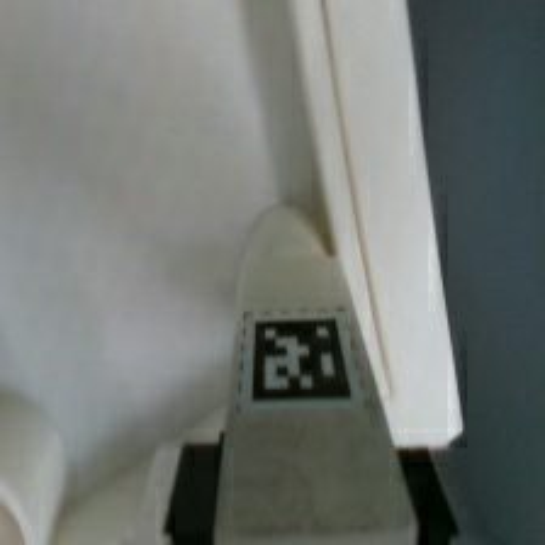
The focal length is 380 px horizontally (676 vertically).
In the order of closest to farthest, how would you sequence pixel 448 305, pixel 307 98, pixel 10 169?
pixel 307 98
pixel 10 169
pixel 448 305

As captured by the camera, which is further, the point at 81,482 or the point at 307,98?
the point at 81,482

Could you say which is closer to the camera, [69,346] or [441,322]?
[441,322]

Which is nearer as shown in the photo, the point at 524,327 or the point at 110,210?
the point at 110,210

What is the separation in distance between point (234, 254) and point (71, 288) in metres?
0.060

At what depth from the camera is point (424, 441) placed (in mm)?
133

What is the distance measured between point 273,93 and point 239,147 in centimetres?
1.6

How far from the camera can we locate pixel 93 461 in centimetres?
15.7

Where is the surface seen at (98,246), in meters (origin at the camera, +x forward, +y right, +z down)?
(0.139, -0.064, -0.004)

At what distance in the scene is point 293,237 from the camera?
0.112 meters

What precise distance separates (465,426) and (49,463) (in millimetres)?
171

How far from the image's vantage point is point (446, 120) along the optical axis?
5.53 inches

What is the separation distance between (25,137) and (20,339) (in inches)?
1.74

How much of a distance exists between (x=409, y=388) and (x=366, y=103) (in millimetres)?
56

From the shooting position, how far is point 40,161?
5.17 inches

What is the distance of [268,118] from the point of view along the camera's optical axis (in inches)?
5.22

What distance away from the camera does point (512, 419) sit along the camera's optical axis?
170 mm

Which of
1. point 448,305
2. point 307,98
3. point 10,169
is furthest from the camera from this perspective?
point 448,305

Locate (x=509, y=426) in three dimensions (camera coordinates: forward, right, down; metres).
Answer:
(0.170, 0.103, 0.039)

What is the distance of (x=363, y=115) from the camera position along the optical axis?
0.108m

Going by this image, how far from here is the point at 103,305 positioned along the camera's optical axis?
144 millimetres

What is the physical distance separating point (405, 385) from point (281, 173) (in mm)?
59

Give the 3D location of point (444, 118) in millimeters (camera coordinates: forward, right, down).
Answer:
(140, 61, -31)
